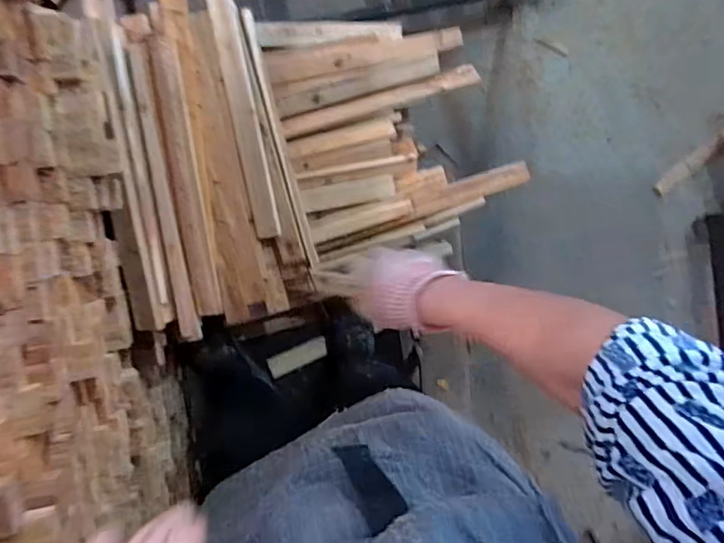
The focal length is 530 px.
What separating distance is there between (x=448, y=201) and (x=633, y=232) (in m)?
1.586

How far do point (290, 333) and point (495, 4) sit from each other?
5.321ft

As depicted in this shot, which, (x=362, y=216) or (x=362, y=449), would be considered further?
(x=362, y=216)

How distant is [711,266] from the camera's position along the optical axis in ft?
7.734

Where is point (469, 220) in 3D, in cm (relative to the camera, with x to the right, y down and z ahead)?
(45.7, -23.0, 228.6)

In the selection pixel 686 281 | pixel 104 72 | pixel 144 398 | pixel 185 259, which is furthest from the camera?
pixel 686 281

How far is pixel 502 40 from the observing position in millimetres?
2140

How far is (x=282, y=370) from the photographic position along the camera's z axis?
1.270 m

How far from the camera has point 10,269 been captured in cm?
47.9

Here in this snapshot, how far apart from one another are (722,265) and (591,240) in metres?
0.552

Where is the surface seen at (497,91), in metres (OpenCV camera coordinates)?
(0.561, -0.757, 2.154)

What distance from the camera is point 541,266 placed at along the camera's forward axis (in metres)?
2.430

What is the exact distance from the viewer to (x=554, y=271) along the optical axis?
2.448 meters

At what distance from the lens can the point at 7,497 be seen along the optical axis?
435 millimetres

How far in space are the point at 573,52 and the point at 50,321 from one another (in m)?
2.203

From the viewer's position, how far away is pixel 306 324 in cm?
128.3

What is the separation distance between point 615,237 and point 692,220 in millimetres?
303

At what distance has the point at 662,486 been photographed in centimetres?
24.9

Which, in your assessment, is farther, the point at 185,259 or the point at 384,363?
the point at 384,363

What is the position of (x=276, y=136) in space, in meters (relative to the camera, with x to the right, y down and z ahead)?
(-0.164, -0.261, 0.978)

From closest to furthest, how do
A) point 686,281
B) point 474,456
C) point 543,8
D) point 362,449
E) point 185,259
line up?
point 362,449 → point 474,456 → point 185,259 → point 543,8 → point 686,281

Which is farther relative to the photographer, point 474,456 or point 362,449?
point 474,456

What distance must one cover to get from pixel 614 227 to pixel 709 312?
22.50 inches
